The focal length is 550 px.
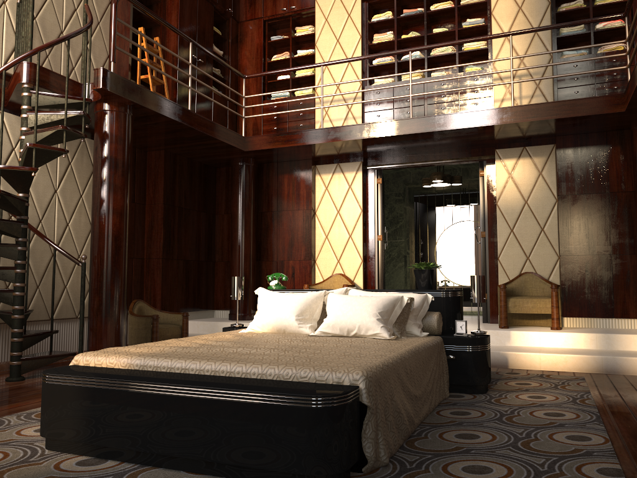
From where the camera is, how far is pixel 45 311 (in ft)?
16.2

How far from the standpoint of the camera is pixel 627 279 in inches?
208

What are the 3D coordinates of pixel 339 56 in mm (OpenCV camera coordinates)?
(253, -2212, 6706)

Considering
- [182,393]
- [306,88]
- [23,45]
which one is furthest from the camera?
[306,88]

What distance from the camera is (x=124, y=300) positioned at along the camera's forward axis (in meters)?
4.53

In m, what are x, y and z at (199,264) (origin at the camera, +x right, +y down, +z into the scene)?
(-1.45, 0.31, 6.73)

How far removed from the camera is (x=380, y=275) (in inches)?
255

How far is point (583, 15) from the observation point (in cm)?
599

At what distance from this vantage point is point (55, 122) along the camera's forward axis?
4.21 meters

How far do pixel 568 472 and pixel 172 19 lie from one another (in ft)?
19.4

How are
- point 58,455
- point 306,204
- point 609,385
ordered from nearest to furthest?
point 58,455 < point 609,385 < point 306,204

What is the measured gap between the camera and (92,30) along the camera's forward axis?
5573 millimetres

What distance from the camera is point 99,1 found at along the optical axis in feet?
18.6

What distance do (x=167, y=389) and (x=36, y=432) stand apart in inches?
38.4

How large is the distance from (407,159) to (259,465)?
16.4 feet

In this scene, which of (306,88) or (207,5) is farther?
(207,5)

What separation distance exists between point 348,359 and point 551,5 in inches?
206

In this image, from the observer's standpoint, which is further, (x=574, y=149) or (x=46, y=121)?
(x=574, y=149)

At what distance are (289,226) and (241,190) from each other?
72 cm

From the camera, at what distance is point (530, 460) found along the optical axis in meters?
2.19

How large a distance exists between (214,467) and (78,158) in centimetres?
419

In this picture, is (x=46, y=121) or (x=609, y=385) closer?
(x=609, y=385)

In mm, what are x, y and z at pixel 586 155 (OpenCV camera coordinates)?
(2676, -834, 5499)
